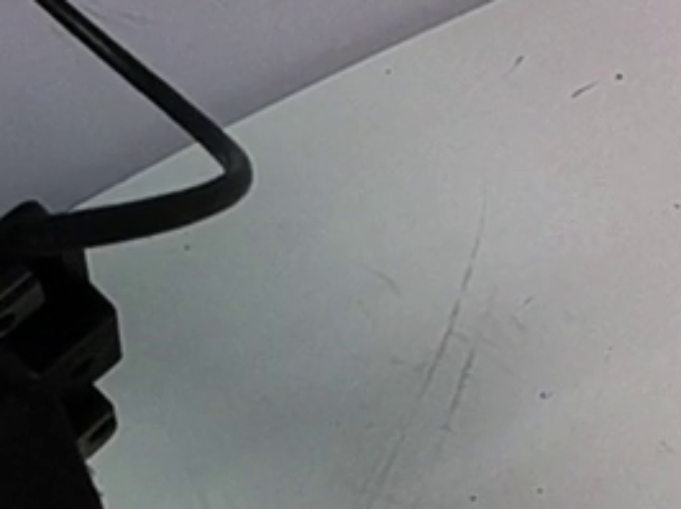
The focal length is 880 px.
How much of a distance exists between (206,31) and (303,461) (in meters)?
0.346

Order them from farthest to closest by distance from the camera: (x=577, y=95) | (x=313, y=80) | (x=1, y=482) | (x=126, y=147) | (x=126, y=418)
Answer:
(x=313, y=80), (x=126, y=147), (x=577, y=95), (x=126, y=418), (x=1, y=482)

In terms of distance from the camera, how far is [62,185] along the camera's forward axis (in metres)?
0.624

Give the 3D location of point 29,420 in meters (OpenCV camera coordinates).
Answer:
(-0.050, 0.026, 0.134)

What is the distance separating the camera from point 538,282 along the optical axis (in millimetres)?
461

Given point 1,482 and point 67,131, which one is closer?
point 1,482

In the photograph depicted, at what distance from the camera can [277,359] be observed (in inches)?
18.13

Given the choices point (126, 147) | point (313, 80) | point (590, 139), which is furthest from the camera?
point (313, 80)

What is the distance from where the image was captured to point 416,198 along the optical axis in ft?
1.746

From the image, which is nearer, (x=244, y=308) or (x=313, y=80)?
(x=244, y=308)

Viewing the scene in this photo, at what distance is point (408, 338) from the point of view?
0.450 meters

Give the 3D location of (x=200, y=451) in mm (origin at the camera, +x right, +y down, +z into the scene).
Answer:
(-69, 98, 425)

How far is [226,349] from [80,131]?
0.762 feet

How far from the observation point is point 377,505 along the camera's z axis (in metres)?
0.380

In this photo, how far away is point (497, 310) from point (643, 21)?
312 mm

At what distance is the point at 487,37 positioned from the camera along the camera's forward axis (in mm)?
657

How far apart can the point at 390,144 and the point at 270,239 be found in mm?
109

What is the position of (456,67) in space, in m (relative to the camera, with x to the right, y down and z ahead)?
(0.086, -0.137, 0.634)

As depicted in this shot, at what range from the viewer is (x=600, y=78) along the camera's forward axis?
0.587 metres

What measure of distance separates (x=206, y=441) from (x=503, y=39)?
1.276 feet

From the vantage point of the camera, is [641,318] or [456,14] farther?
[456,14]

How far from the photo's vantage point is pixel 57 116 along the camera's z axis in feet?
1.960

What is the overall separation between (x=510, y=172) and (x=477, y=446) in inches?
7.86
